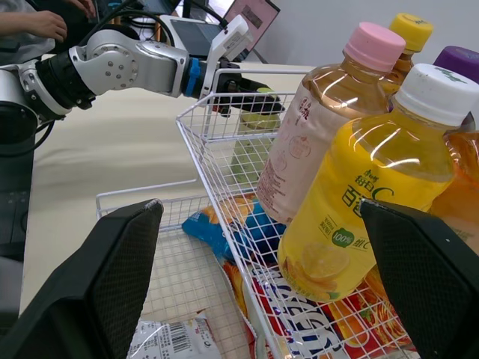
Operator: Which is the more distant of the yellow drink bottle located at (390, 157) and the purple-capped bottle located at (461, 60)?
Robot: The purple-capped bottle is further away.
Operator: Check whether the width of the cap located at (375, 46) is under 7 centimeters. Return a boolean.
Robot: True
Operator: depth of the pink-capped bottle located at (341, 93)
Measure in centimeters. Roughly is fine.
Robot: About 19 centimeters from the camera.
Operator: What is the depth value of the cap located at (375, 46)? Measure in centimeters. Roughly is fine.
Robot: The cap located at (375, 46) sits about 17 centimeters away.
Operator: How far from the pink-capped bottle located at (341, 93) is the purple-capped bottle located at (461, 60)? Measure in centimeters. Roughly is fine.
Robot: I get 8 centimeters.
